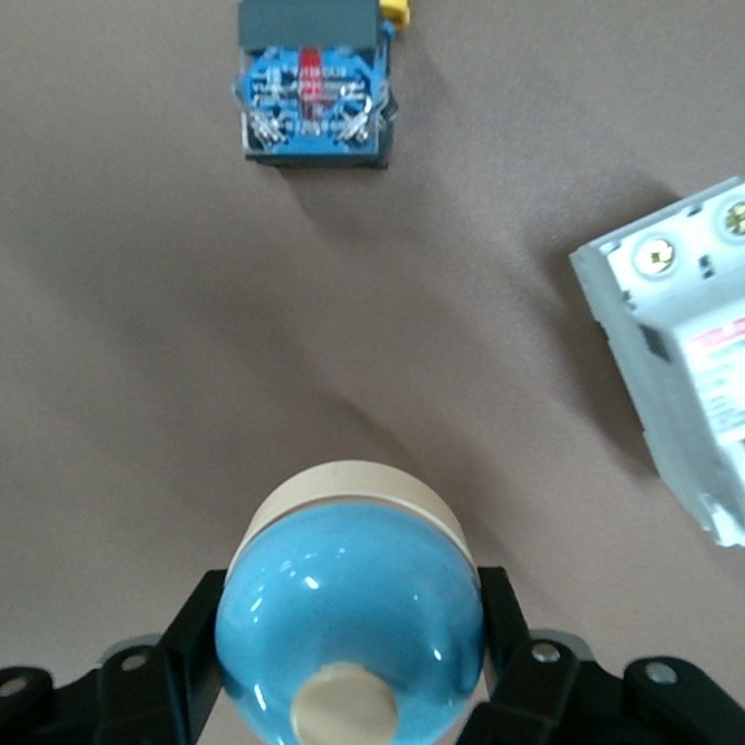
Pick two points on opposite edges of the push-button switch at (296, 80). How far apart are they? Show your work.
Actual size ~ 3.5 cm
Edge pixels: (238, 79), (390, 84)
Size in pixels = sqrt((390 - 238)**2 + (84 - 79)**2) = 152 px
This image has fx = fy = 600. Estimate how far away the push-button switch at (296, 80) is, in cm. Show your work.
Depth = focal length * actual size / size in pixels = 600 * 3.5 / 152 = 13.8 cm
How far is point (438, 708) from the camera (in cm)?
11.9
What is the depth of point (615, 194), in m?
0.162
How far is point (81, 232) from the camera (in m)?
0.177
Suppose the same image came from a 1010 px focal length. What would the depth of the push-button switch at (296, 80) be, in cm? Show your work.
Depth = focal length * actual size / size in pixels = 1010 * 3.5 / 152 = 23.3 cm
